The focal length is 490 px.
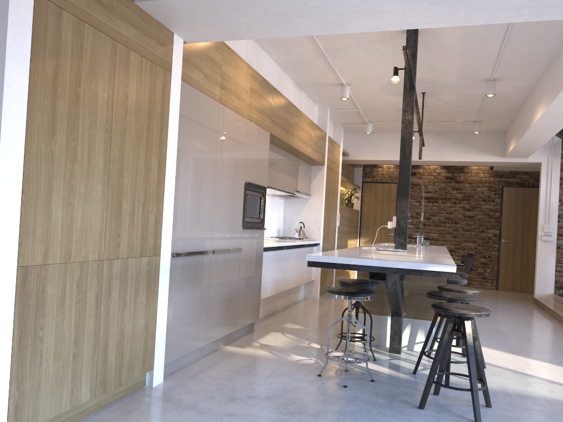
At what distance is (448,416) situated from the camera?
2887 mm

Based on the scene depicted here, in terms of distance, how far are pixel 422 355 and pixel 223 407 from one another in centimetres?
164

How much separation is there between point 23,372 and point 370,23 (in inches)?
98.6

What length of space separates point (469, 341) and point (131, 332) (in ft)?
6.56

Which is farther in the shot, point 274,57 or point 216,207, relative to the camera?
point 274,57

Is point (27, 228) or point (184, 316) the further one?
point (184, 316)

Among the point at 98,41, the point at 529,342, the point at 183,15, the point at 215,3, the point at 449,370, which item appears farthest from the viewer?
the point at 529,342

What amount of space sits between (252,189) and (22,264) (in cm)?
273

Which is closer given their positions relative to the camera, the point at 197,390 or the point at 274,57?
the point at 197,390

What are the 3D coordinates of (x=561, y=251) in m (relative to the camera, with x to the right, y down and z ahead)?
(4.58, 0.67, 8.07)

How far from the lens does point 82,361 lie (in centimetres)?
246

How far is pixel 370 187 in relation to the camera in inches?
425

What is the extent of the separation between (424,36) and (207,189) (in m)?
2.50

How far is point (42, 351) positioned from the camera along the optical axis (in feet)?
7.24

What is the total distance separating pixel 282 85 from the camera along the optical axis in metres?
5.79

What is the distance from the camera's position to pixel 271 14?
110 inches

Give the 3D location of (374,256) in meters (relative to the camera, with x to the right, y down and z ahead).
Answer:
(0.57, 0.28, 3.05)

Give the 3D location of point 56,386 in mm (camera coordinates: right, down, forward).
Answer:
(-1055, 824, 2301)

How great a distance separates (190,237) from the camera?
3487 millimetres

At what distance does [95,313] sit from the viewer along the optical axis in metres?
2.55

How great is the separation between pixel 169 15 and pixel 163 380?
229cm

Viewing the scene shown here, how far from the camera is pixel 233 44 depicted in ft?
14.4

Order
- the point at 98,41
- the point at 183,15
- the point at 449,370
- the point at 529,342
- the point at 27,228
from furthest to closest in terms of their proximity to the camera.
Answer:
the point at 529,342 > the point at 449,370 > the point at 183,15 > the point at 98,41 > the point at 27,228
